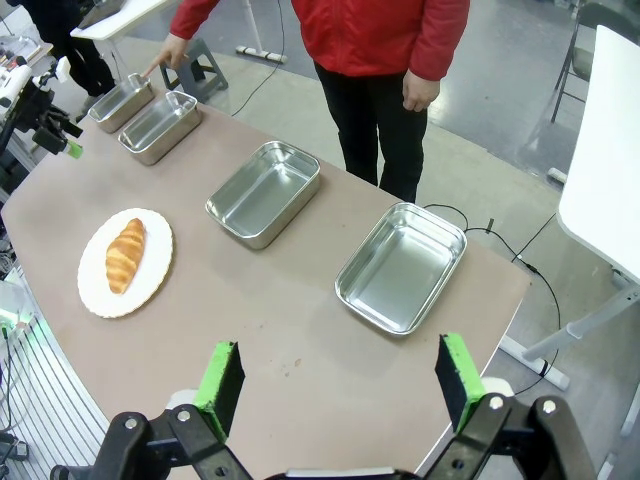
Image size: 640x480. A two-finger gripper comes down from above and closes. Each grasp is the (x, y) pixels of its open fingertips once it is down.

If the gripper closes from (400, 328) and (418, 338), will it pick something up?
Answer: No

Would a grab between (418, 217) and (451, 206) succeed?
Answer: No

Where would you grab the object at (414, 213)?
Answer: [[356, 238], [383, 259]]

